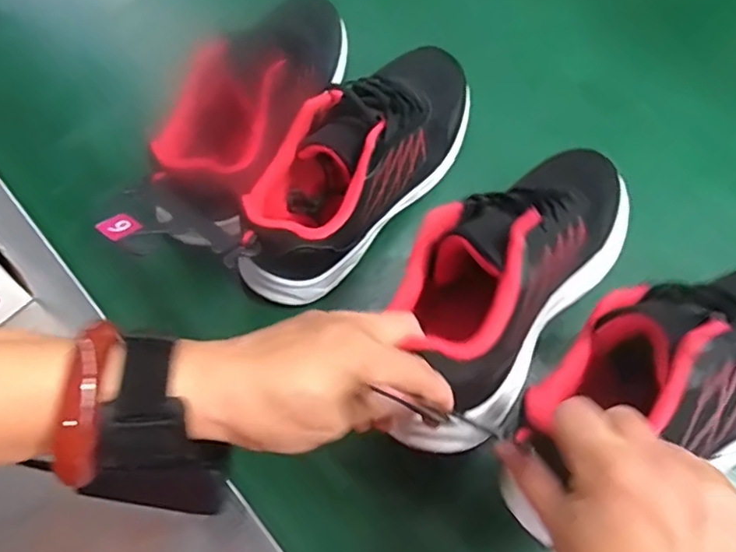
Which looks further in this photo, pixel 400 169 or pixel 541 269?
pixel 400 169

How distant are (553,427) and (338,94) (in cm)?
28.4

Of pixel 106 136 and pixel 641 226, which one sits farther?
pixel 106 136

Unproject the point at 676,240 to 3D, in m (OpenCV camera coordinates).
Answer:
(0.248, -0.028, 0.477)

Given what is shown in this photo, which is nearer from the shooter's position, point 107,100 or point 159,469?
point 159,469

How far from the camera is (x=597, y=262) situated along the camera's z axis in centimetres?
41.2

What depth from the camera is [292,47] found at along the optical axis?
19.24 inches

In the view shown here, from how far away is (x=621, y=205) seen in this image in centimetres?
43.3

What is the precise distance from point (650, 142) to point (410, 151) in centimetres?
22.1

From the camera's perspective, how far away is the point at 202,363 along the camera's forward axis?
249 mm

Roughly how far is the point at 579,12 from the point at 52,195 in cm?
55.1

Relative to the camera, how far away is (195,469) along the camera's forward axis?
0.903ft

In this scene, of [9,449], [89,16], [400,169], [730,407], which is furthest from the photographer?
[89,16]

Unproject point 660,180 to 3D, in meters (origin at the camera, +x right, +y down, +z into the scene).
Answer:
(0.246, -0.080, 0.502)

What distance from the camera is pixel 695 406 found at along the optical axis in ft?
1.029

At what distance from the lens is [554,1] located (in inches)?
25.37

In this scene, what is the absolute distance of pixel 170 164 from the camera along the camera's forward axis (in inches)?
16.25

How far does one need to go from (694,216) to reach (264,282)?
1.162 ft

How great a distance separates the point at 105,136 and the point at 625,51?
0.510 meters

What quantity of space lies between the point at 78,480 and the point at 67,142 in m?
0.387

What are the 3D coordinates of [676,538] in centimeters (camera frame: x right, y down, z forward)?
(12.5, 10.7, 23.6)

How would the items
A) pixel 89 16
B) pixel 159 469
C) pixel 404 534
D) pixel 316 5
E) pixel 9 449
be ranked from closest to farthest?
pixel 9 449 < pixel 159 469 < pixel 404 534 < pixel 316 5 < pixel 89 16

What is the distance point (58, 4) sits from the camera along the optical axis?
2.012 feet
